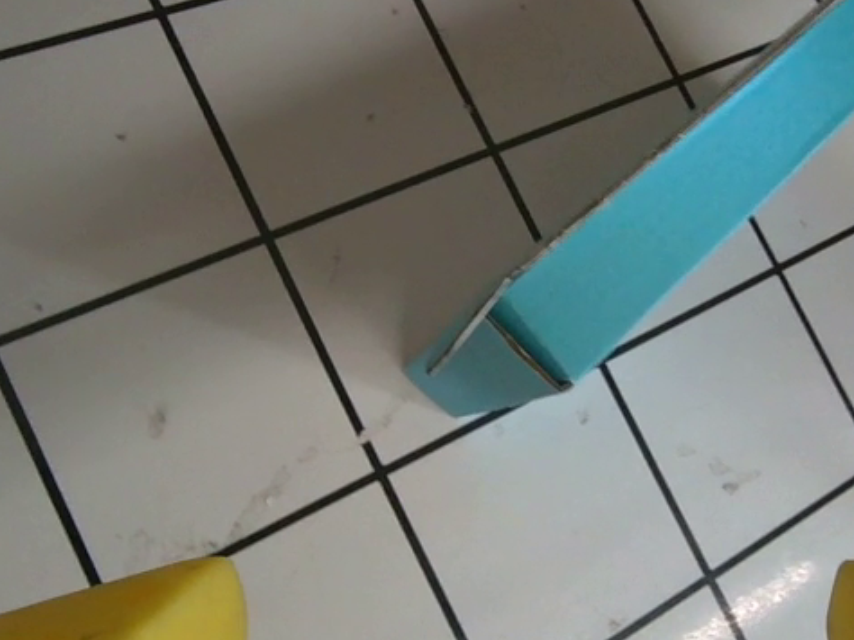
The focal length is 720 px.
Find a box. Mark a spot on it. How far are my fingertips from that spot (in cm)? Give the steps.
Where the fingertips would meet: at (535, 593), depth ≈ 9.4 cm
Box: at (726, 188), depth ≈ 17.0 cm
Ahead = object depth - fingertip depth = 17.0 - 9.4 = 7.6 cm
Right of the fingertips ≈ 4.7 cm
Down from the fingertips ≈ -6.9 cm
Straight-line distance = √(ahead² + right² + down²) = √(7.6² + 4.7² + (-6.9)²) = 11.3 cm
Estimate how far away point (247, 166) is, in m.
0.276
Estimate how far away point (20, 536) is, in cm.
23.5
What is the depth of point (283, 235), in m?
0.275
